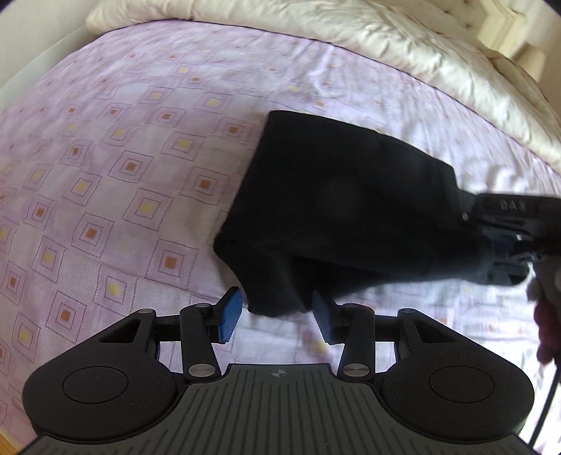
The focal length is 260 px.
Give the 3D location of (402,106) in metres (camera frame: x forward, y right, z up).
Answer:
(0.377, 0.218, 0.222)

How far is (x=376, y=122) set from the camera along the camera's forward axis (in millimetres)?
328

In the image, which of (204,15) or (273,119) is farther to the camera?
(204,15)

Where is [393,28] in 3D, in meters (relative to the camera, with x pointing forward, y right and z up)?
(0.430, 0.277, 0.488)

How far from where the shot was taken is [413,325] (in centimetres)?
8.2

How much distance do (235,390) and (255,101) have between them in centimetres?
31.9

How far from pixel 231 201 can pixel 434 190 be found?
8.14 inches

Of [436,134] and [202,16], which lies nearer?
[436,134]

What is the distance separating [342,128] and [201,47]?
325 millimetres

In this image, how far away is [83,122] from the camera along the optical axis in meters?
0.250

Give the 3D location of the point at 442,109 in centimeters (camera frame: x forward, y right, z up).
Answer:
(42.2, 34.7, 26.1)

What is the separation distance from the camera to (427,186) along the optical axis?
0.237 metres

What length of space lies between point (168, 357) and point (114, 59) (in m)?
0.504

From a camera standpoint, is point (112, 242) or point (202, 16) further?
point (202, 16)

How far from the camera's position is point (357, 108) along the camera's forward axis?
33.4cm

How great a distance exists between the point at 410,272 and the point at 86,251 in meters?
0.272

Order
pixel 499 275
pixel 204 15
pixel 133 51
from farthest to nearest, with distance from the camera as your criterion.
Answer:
pixel 204 15, pixel 133 51, pixel 499 275

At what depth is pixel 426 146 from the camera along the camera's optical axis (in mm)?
332

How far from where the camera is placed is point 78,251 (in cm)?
18.6

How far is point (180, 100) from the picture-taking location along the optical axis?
28.5cm

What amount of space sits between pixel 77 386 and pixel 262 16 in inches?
24.37

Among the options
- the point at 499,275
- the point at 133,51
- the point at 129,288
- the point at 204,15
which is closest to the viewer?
the point at 129,288

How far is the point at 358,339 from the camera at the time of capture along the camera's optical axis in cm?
7.6
